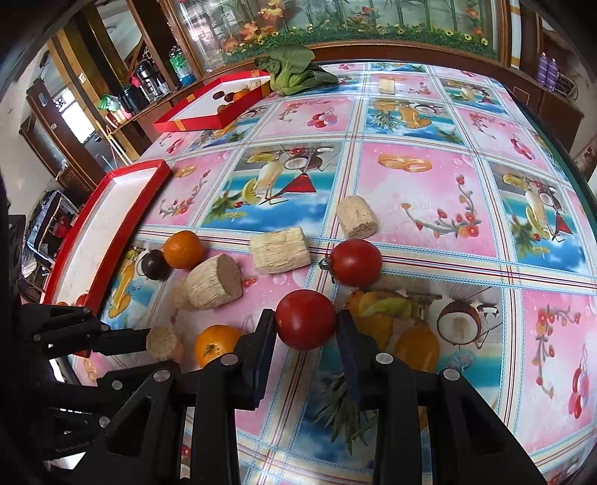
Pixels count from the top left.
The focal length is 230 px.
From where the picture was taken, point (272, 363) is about 13.3 cm away.
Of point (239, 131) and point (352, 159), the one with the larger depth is point (239, 131).
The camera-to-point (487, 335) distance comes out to 10.7 cm.
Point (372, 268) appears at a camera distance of 13.0 cm.
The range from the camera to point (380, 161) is 20.1 cm.
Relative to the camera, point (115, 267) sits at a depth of 22.2 cm.
